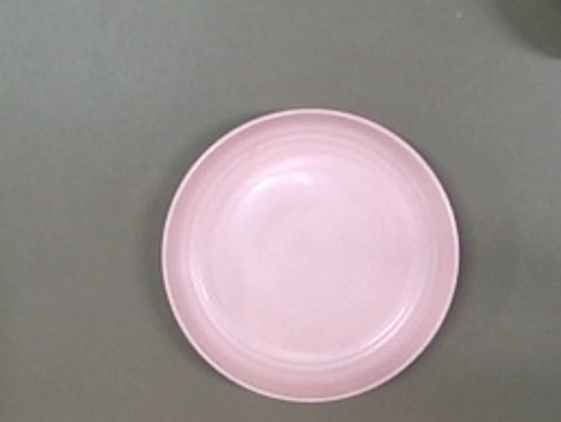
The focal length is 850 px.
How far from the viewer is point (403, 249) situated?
1.924 feet

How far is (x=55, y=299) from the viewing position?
594mm

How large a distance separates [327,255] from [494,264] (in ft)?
0.383

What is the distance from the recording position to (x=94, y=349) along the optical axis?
23.52 inches

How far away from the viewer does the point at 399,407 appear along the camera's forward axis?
23.70 inches

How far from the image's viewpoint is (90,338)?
59.7cm

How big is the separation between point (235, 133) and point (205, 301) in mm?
118

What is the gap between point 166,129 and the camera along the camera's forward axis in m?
0.582

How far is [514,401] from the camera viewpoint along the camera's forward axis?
601mm

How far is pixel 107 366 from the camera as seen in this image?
599mm

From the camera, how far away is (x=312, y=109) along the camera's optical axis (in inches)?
22.90

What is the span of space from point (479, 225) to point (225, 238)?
0.578ft

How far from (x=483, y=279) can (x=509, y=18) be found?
17.6 cm

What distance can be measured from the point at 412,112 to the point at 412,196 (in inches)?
2.25

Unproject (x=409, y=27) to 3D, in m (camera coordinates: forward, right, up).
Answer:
(0.576, 0.085, 0.121)

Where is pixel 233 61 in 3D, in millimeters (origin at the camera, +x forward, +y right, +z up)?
(578, -32, 100)

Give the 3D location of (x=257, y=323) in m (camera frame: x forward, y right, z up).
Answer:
(0.592, -0.017, -0.080)

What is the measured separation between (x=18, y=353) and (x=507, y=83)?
0.390 meters
